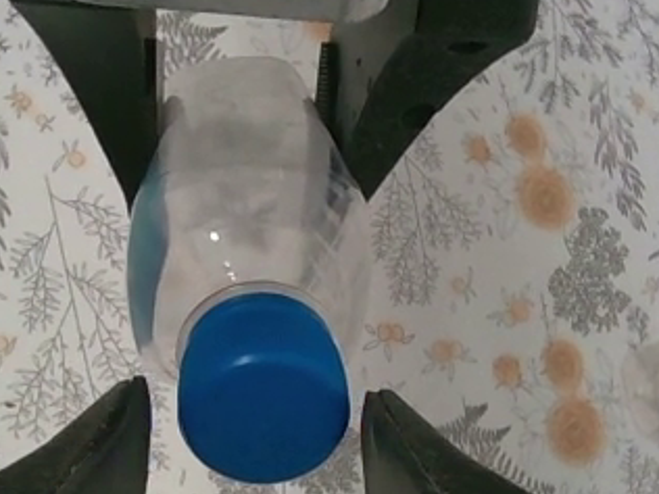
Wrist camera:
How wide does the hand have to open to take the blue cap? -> Approximately 2.9 cm.
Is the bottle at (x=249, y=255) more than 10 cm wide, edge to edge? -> No.
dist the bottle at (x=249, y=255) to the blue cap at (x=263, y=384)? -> Approximately 3.3 cm.
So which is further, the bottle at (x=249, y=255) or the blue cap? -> The bottle.
